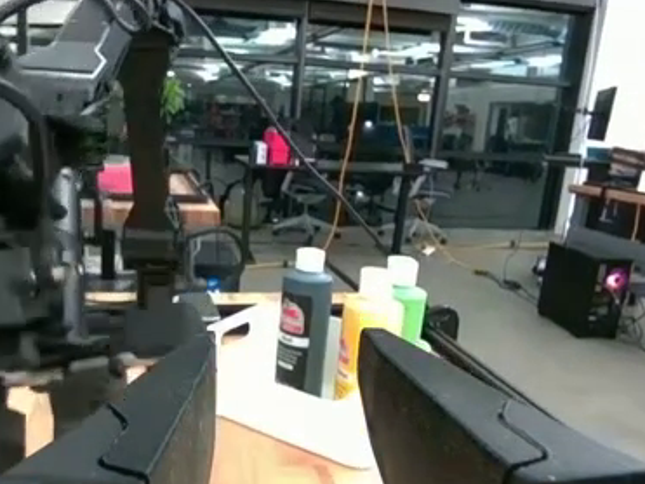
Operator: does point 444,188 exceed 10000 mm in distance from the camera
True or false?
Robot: False
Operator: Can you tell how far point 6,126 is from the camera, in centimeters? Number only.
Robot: 23.8
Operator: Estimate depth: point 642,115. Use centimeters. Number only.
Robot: 432.6
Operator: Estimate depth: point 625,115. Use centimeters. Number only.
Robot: 438.5
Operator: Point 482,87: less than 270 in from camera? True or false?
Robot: True
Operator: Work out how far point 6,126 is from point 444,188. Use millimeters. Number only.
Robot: 5122
